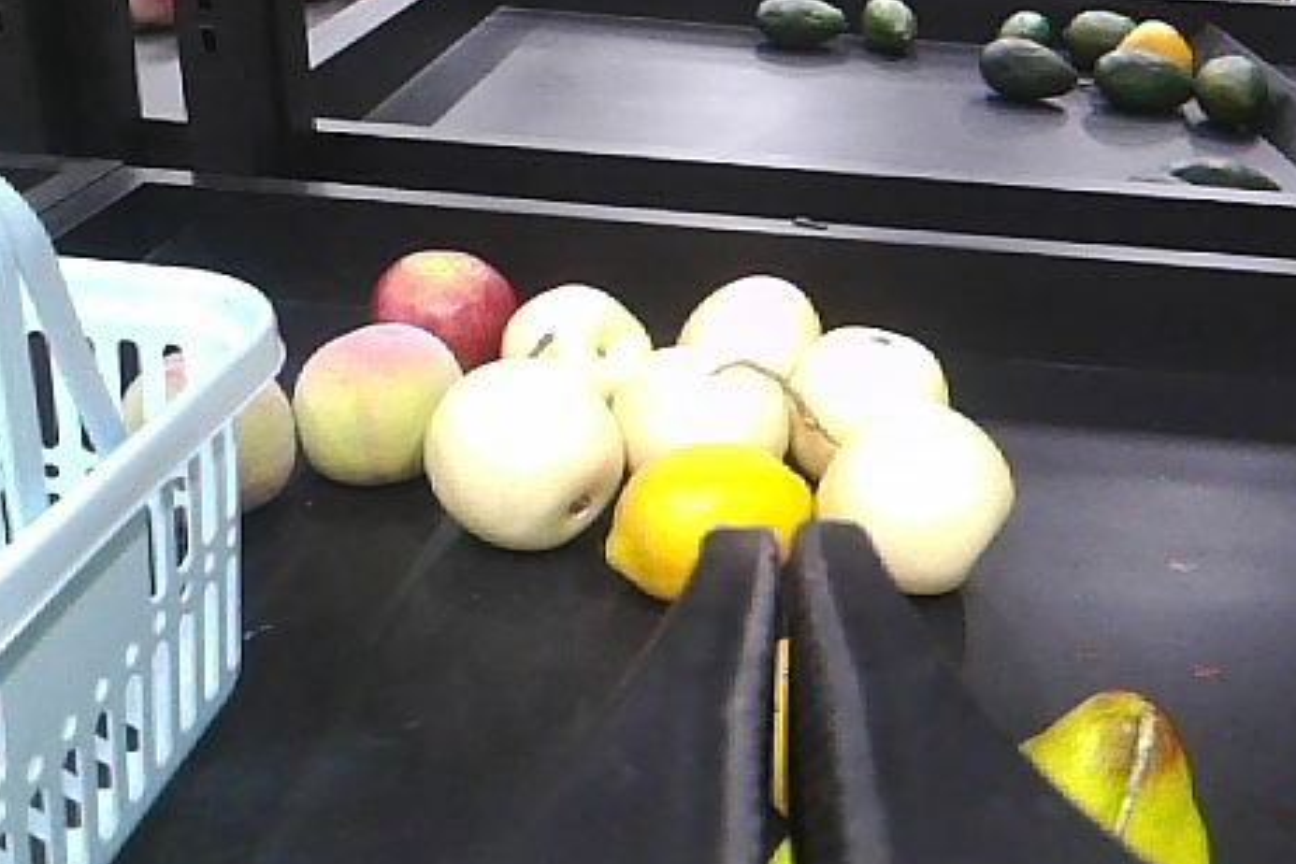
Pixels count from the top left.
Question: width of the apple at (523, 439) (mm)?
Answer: approximately 81 mm

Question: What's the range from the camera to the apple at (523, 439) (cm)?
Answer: approximately 59.0 cm

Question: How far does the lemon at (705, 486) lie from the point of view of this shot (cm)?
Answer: approximately 57.4 cm

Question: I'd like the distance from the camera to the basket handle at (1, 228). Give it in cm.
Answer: approximately 33.4 cm

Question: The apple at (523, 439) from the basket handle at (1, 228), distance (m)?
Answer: approximately 0.279 m

